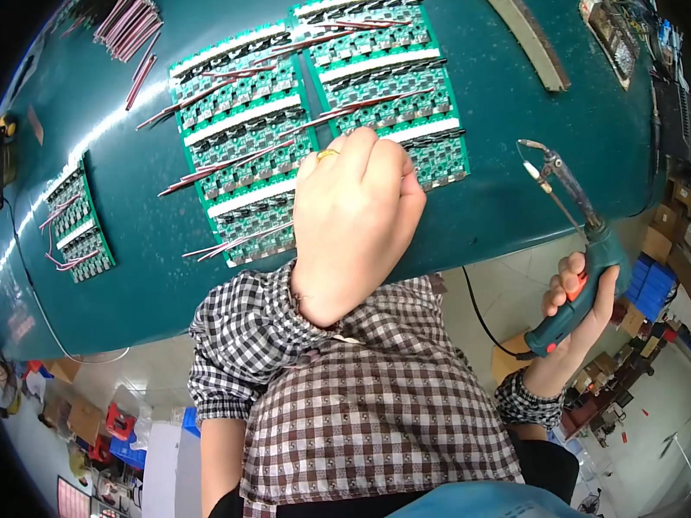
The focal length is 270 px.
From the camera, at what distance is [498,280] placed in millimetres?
1219

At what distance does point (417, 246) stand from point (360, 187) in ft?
0.386

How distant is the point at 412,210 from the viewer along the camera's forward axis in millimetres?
184

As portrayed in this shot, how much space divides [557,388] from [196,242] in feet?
1.493

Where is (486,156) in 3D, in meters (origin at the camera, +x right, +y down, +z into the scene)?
(0.128, -0.096, 0.206)

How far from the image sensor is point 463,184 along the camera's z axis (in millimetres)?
219

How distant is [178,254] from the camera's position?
0.215m

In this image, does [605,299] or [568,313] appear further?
[568,313]

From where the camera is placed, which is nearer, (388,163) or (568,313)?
(388,163)

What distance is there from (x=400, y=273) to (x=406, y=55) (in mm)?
199

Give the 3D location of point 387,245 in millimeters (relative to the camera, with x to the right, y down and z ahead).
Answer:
(27, -9, 168)

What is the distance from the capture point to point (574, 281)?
0.571 feet

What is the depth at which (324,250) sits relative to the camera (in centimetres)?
16.8

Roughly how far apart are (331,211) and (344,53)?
124 mm

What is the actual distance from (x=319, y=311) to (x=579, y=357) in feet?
0.949

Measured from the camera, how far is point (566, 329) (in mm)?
186

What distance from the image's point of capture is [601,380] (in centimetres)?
198.5

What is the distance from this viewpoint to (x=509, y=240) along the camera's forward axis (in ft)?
0.835

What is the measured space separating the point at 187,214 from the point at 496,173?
0.945 feet

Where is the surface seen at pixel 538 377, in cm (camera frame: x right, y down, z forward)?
(24.2, 15.4, 24.6)
